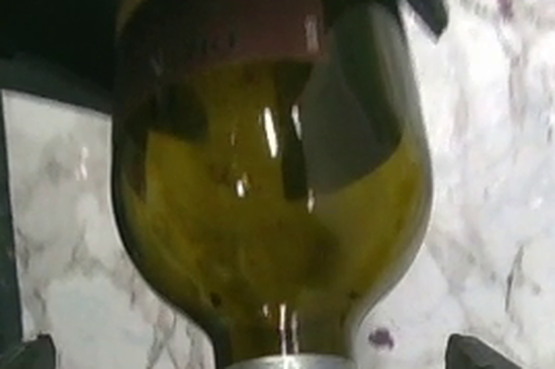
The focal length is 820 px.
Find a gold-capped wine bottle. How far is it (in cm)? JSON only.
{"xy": [270, 158], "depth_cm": 15.9}
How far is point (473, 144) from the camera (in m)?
0.313
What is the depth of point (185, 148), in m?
0.165
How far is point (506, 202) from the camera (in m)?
0.309
